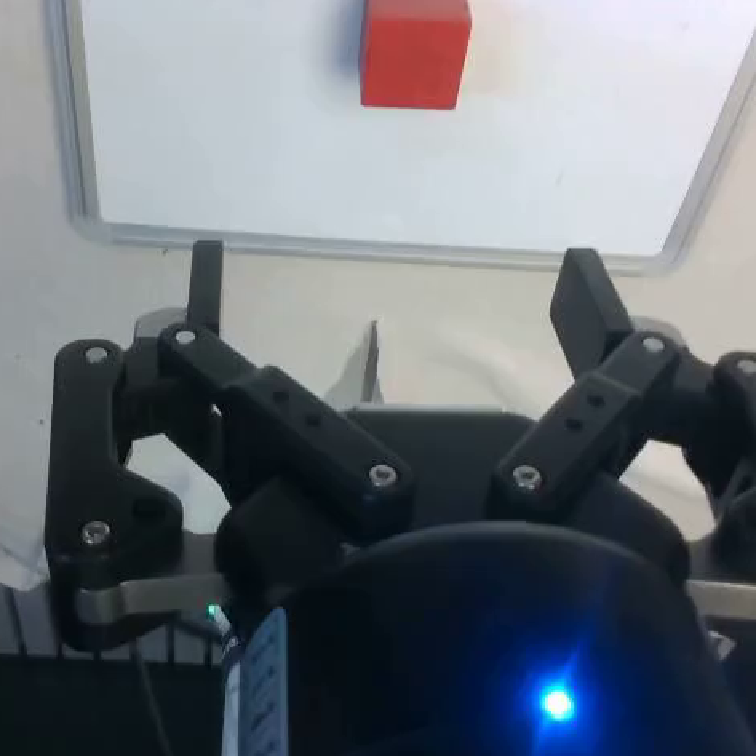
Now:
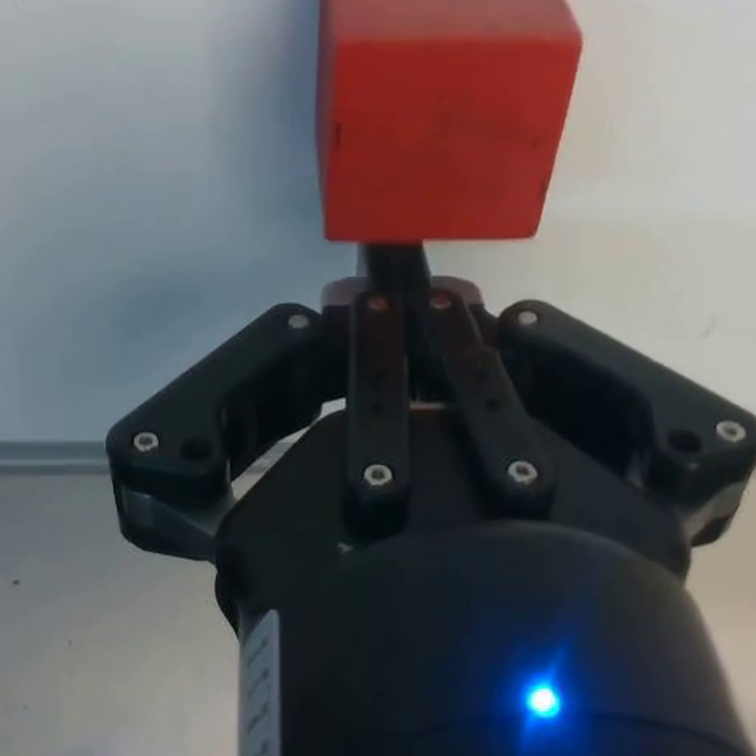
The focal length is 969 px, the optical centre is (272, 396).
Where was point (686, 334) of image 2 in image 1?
[550, 180]
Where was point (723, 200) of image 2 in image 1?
[564, 103]
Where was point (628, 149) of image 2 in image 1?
[515, 73]
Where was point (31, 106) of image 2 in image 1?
[223, 35]
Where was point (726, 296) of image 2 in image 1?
[570, 158]
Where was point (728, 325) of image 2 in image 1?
[572, 175]
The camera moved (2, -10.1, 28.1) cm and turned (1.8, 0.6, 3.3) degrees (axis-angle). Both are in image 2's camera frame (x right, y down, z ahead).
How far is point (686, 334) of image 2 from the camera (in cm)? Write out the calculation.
In image 1: (550, 180)
Lens distortion: small
Without the rotation = (550, 180) rotated by (-1.8, -0.6, -3.3) degrees = (525, 197)
Shift in x = 525 - 686 = -161 px
Pixels from centre = 525 - 272 = 253 px
Depth = (focal length * move right - pixels from centre * move ahead) / shift = (969 * 2 - 253 * 28.1) / (-161) = (1938 - 7109.3) / (-161) = -5171.3 / (-161) = 32.1 cm
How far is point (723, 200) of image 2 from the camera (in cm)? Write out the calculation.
In image 1: (564, 103)
Lens distortion: small
Without the rotation = (564, 103) rotated by (-1.8, -0.6, -3.3) degrees = (534, 121)
Shift in x = 534 - 723 = -189 px
Pixels from centre = 534 - 272 = 262 px
Depth = (focal length * move right - pixels from centre * move ahead) / shift = (969 * 2 - 262 * 28.1) / (-189) = (1938 - 7362.2) / (-189) = -5424.2 / (-189) = 28.7 cm
